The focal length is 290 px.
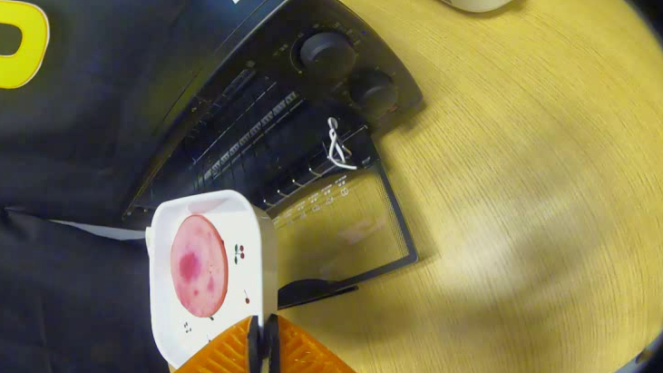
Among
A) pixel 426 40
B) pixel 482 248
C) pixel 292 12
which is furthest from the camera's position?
pixel 426 40

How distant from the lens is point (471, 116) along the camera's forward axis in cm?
25.6

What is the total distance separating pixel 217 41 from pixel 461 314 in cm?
31.4

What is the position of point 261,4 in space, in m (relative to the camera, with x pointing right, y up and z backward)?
(-0.038, 0.139, -0.152)

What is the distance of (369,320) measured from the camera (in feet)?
0.841

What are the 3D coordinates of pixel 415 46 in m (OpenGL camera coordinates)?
(0.112, 0.194, -0.309)

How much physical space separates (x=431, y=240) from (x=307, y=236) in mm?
149

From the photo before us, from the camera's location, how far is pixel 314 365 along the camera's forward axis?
0.093 m

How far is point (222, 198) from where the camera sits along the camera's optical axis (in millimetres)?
166

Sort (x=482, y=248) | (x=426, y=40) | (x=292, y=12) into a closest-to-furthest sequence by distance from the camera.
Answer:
(x=292, y=12) → (x=482, y=248) → (x=426, y=40)

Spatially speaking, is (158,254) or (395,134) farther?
(395,134)

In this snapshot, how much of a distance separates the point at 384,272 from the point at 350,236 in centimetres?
6.3

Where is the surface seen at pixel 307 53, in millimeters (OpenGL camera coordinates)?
(-12, 98, -168)

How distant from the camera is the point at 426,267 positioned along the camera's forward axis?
24.4 cm

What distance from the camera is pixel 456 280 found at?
222mm

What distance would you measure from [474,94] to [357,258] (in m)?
0.225

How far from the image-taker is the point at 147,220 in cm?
30.7

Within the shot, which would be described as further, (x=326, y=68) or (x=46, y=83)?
(x=46, y=83)

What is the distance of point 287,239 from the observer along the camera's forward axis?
1.163ft

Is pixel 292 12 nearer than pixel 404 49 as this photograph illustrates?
Yes

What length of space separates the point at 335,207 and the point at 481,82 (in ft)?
0.746

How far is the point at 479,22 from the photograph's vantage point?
0.259m

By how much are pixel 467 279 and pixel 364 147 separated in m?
0.161
